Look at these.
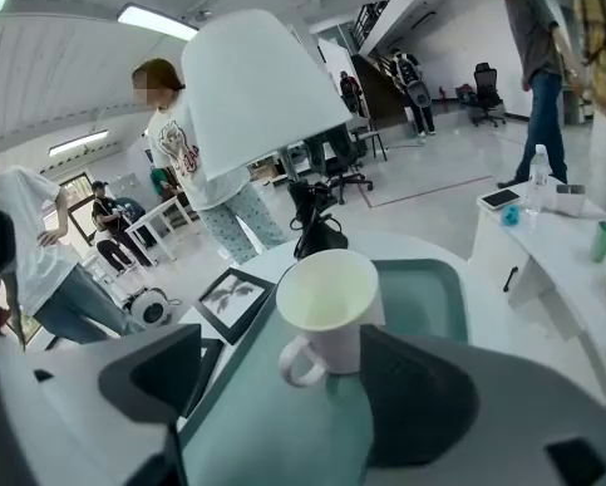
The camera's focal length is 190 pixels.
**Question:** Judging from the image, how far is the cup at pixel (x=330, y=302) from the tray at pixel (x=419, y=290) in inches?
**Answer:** 5.7 inches

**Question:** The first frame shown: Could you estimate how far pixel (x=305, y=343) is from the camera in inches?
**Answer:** 5.2 inches

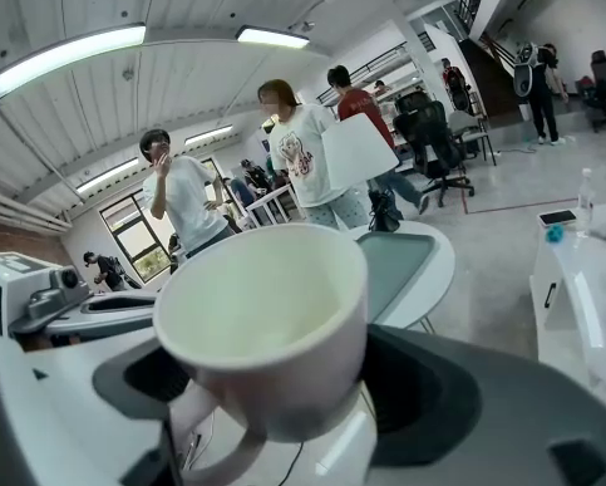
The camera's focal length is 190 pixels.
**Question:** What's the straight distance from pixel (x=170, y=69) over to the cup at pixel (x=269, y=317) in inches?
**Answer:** 117.6 inches

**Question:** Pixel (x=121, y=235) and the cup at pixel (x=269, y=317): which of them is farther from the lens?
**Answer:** pixel (x=121, y=235)

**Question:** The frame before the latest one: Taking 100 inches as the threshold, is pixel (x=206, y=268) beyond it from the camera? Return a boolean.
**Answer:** false

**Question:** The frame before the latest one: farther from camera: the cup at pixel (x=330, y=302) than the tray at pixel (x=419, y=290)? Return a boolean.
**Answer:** false

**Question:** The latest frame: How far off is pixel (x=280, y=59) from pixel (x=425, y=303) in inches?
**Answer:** 152.4 inches

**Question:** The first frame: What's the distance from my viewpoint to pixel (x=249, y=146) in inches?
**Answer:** 6.2 inches

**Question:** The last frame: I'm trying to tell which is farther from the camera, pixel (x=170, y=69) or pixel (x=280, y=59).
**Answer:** pixel (x=280, y=59)

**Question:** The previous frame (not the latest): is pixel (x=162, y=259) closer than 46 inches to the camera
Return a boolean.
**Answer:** false

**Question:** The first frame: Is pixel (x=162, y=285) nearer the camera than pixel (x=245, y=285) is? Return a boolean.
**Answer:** false

